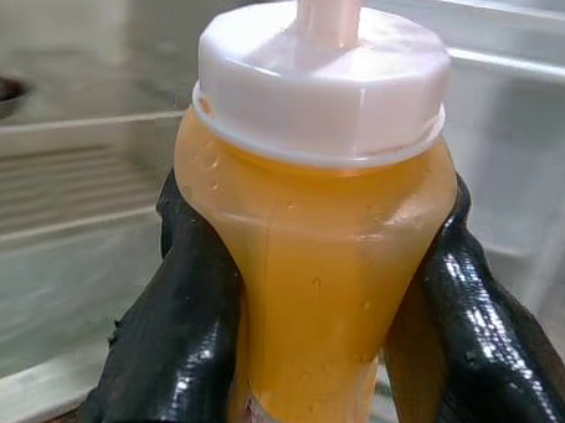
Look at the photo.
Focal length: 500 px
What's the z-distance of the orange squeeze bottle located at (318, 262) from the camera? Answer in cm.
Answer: 6.5cm
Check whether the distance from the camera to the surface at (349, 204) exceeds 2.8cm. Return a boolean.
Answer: True
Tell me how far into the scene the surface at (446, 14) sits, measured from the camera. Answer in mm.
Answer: 466mm
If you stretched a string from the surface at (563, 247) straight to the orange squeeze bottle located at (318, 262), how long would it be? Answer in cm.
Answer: 54.9cm
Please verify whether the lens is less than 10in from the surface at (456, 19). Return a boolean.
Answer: False
